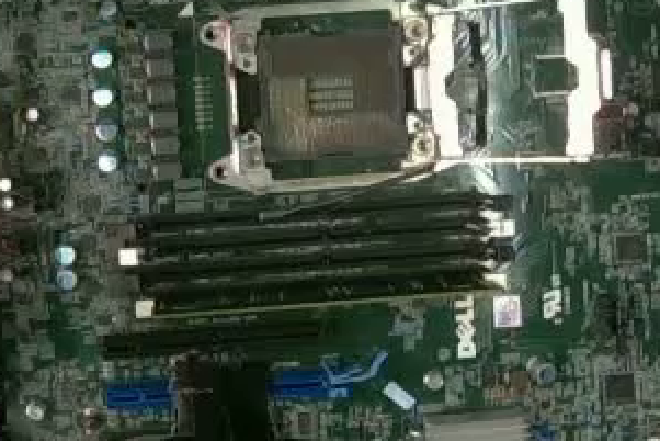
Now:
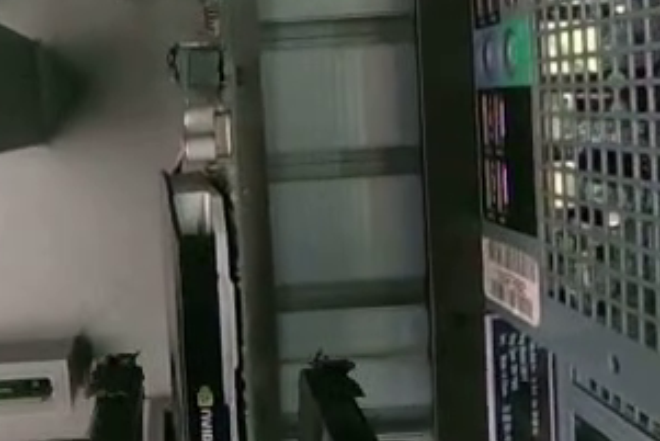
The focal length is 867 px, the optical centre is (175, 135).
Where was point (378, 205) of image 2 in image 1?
out of view
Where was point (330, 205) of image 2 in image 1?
out of view
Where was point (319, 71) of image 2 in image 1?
out of view
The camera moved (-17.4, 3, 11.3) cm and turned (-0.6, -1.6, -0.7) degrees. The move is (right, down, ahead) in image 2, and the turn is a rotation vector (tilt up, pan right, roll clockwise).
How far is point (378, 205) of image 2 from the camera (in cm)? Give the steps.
Same point in image 1: out of view, so can't triangulate
Estimated depth ≈ 26.0 cm
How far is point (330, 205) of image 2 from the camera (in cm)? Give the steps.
Same point in image 1: out of view, so can't triangulate
Estimated depth ≈ 26.1 cm
